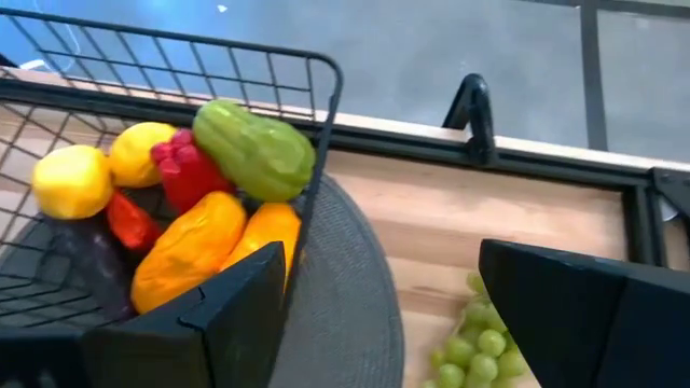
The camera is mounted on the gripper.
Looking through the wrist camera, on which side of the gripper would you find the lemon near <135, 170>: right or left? left
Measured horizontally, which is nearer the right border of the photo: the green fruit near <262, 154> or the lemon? the green fruit
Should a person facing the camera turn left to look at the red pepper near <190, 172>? no
